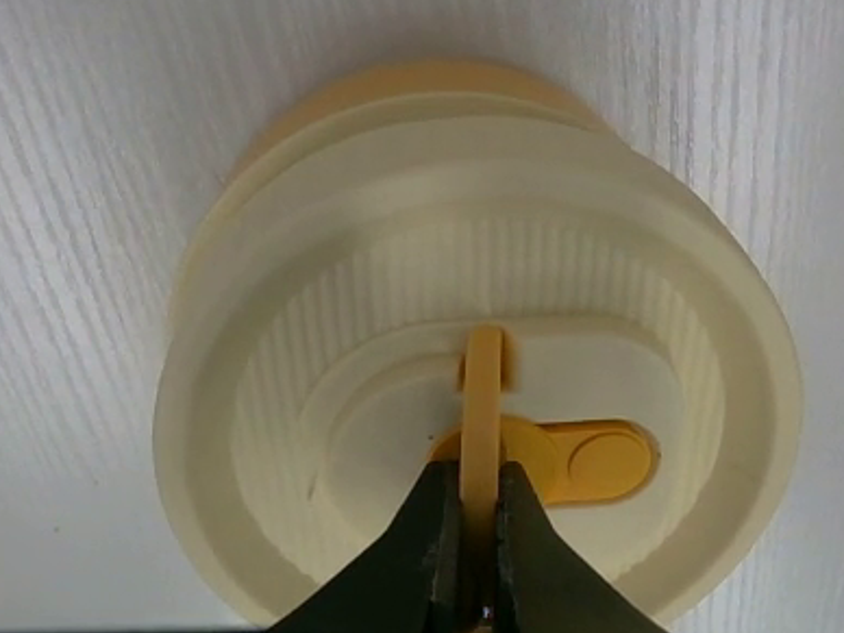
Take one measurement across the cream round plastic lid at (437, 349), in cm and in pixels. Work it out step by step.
True size ≈ 10.5 cm
Endpoints: (168, 351), (792, 347)
Size in the image = √((792 - 168)² + (351 - 347)²) = 624 px
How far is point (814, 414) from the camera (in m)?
0.252
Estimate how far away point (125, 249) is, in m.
0.204
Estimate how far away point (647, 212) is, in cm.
12.9
